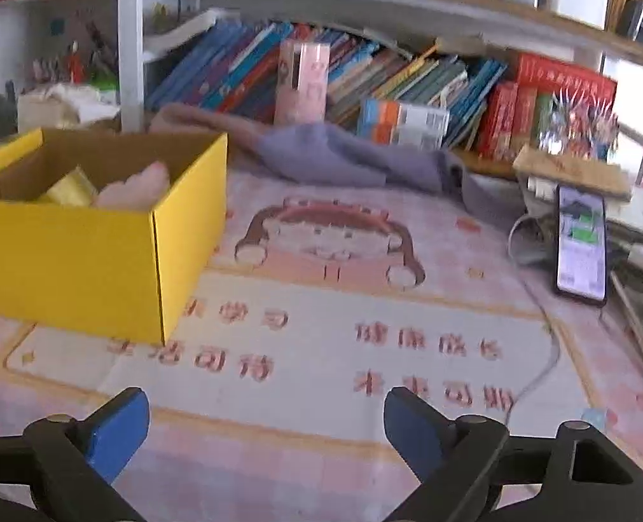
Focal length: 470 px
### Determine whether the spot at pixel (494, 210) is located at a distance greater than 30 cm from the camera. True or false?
True.

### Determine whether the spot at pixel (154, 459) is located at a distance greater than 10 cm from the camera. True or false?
True.

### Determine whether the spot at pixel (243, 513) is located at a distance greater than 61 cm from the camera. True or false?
False.

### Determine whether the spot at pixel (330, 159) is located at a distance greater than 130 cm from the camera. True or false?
False.

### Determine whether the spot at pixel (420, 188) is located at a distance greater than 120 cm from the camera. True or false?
False.

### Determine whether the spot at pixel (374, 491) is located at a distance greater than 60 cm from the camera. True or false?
False.

